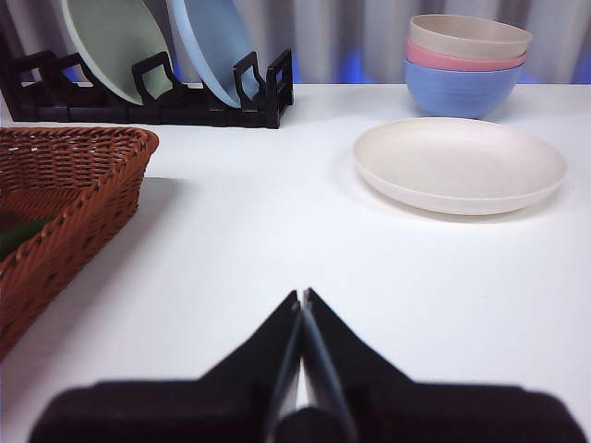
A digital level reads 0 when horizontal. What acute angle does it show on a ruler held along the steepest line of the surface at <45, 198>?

9 degrees

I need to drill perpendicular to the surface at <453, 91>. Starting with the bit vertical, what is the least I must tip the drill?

74 degrees

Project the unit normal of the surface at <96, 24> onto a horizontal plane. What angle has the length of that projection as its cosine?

14 degrees

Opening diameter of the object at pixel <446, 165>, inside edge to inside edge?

7.3 inches

